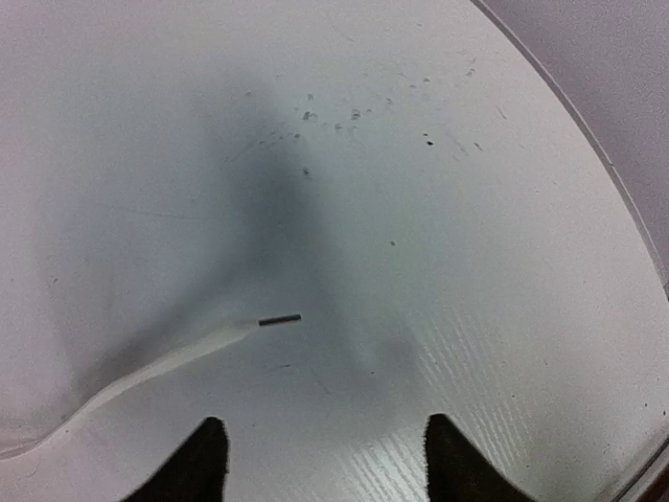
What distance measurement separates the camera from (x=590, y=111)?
18.3cm

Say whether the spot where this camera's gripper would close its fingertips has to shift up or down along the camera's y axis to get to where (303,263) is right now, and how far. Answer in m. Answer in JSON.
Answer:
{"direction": "up", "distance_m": 0.046}

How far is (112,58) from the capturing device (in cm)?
19.2

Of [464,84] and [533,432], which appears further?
[464,84]

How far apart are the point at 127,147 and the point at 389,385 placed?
188 millimetres

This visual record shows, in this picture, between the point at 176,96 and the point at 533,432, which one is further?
the point at 176,96

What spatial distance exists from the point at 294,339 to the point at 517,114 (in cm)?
17.8

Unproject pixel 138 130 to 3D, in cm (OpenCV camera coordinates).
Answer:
(-10.8, -7.0, 18.0)

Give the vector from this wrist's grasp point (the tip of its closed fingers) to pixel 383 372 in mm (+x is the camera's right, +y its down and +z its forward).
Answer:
(23, 4, 64)

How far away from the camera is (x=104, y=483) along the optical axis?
0.469 ft

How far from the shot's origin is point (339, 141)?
178mm

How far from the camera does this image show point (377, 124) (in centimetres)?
18.0

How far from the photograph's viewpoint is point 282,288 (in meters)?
0.164

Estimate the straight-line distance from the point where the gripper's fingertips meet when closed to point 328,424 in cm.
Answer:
6.5

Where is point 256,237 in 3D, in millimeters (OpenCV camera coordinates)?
(-33, -7, 169)

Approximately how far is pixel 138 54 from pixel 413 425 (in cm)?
27.1

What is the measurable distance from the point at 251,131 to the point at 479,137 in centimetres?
12.3

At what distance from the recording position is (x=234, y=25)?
0.195 meters

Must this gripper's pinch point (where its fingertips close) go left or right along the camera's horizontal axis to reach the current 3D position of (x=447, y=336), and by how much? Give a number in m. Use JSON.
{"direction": "right", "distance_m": 0.055}

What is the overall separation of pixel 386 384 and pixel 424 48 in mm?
191

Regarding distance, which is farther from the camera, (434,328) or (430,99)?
(430,99)

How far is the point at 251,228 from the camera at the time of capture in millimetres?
169

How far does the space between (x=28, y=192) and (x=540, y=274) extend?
1.007ft

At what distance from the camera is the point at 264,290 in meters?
0.164

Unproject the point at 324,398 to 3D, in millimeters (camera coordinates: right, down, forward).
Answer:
(-1, 67, 155)
